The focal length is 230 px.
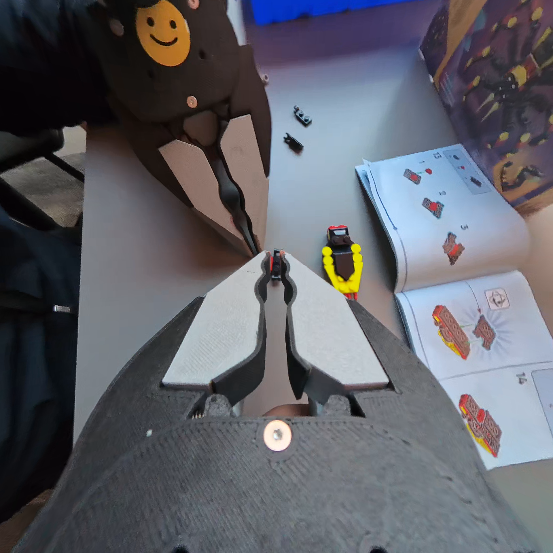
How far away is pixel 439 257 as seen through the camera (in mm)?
180

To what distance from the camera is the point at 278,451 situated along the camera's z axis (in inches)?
1.93

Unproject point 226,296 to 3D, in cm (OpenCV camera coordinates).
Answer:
(-2.1, 0.8, 9.7)

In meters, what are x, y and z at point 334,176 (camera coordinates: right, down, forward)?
(0.055, -0.096, 0.222)

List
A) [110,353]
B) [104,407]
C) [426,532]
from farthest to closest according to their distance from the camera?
[110,353]
[104,407]
[426,532]

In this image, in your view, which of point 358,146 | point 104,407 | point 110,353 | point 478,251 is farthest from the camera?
point 358,146

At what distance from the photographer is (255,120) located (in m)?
0.152

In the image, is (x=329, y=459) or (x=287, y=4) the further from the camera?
(x=287, y=4)

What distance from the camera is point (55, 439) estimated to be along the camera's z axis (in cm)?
24.2

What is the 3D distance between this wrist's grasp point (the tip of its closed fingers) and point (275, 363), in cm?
9.4

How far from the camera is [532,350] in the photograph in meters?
0.177

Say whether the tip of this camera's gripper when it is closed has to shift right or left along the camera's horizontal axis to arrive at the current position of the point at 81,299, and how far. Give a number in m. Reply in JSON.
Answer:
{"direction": "left", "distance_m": 0.179}

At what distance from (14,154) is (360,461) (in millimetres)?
519

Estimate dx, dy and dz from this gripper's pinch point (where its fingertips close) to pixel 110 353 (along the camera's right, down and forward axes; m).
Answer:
(-0.144, 0.081, 0.049)

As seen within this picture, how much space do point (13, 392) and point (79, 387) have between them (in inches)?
2.76

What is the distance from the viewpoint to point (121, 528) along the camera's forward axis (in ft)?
0.125

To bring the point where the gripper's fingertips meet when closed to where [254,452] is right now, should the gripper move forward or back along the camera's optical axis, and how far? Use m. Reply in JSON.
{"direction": "back", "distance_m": 0.106}

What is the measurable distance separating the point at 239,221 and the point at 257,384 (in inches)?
6.63

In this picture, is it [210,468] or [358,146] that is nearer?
[210,468]

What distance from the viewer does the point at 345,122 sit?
23.4 centimetres

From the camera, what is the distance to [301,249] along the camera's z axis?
210 mm

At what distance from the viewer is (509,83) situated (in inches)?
6.62

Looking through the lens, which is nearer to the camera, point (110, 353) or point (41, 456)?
point (110, 353)

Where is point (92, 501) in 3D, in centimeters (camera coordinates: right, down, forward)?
(-3.3, 4.0, 4.1)

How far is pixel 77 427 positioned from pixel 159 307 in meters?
0.114

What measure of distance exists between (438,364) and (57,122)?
437 millimetres

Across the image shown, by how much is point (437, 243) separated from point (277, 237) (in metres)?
0.129
